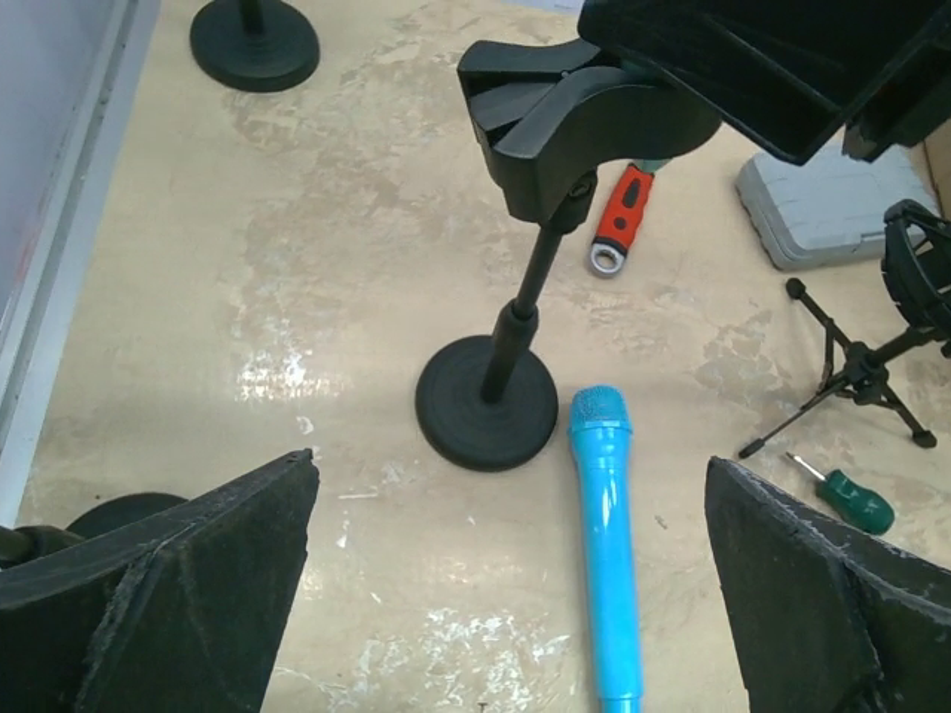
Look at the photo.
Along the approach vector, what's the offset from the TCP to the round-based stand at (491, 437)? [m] Around 0.193 m forward.
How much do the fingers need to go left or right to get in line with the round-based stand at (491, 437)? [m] Estimate: 0.032 m to the left.
